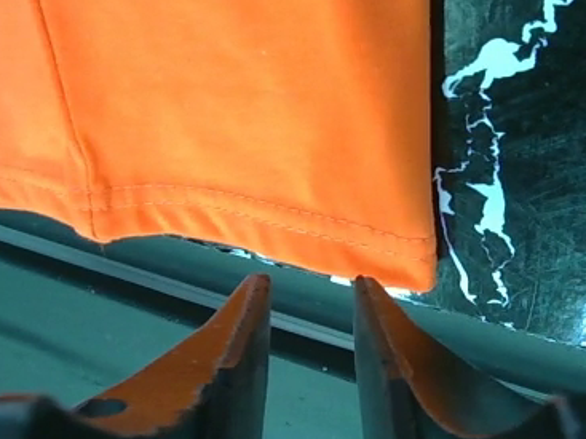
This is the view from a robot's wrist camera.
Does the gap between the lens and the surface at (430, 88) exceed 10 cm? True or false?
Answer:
true
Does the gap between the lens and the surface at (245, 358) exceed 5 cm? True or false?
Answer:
true
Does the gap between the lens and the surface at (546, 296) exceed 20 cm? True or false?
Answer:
false
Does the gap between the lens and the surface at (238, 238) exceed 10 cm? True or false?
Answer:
true
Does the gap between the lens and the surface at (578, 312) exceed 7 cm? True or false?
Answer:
true
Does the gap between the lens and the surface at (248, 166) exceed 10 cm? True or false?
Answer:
true
